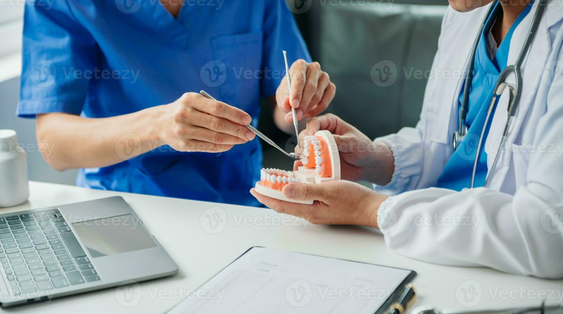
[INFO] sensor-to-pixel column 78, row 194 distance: 987mm
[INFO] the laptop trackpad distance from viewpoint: 869mm
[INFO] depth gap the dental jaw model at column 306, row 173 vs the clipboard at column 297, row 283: 171mm
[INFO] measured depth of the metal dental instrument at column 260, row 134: 920mm
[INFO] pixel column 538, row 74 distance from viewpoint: 876mm
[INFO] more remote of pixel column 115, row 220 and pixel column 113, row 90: Pixel column 113, row 90
